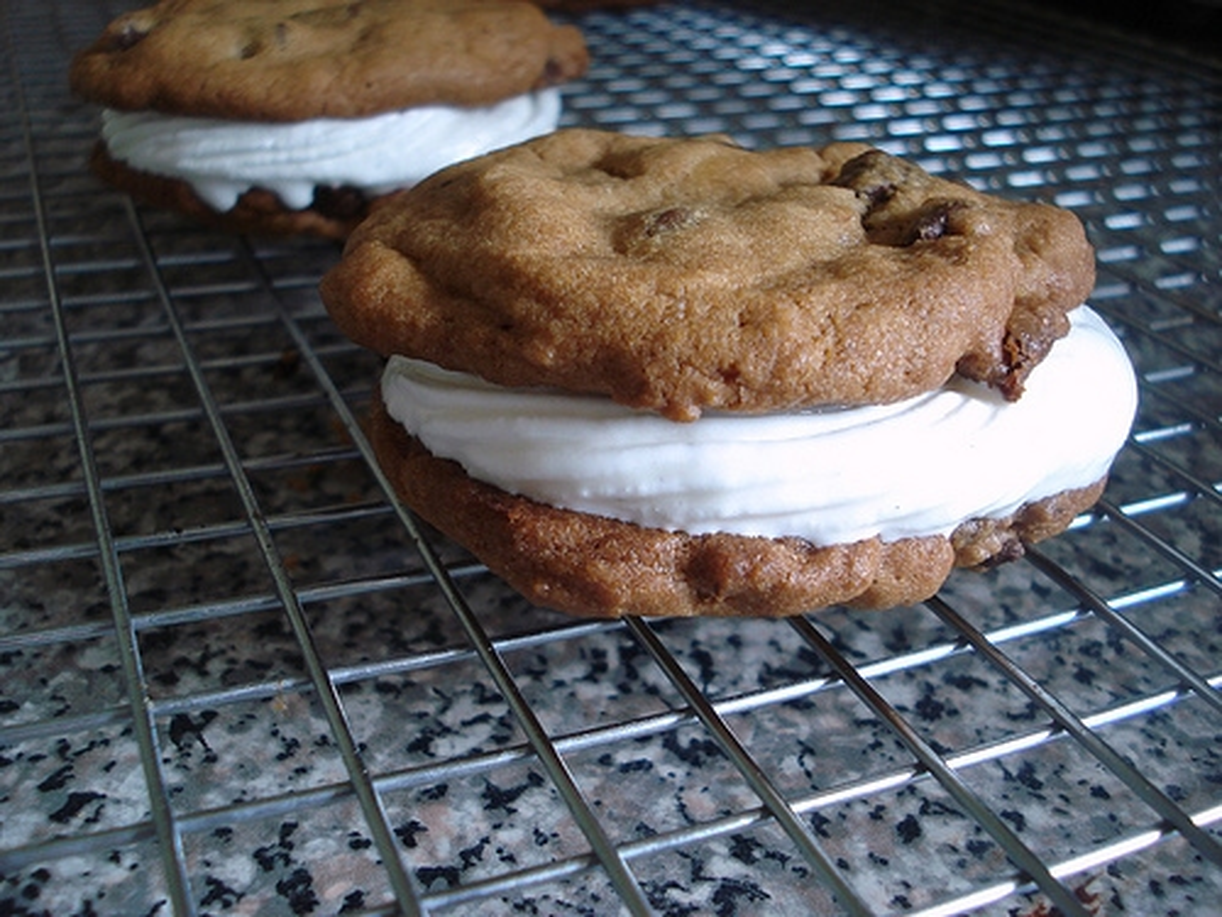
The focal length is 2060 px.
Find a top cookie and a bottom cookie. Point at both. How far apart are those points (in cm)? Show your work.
Top cookie: at (712, 277), depth ≈ 19.7 cm
Bottom cookie: at (687, 561), depth ≈ 20.2 cm
Offset in the image plane ≈ 2.7 cm
Depth offset = 20.2 - 19.7 = 0.5 cm
Total distance = sqrt(offset in the image plane^2 + depth offset^2) = sqrt(2.7^2 + 0.5^2) = 2.7 cm
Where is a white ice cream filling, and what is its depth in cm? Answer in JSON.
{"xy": [793, 446], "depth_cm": 20.0}
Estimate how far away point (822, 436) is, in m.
0.20
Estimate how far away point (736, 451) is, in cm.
19.9
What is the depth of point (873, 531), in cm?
20.4
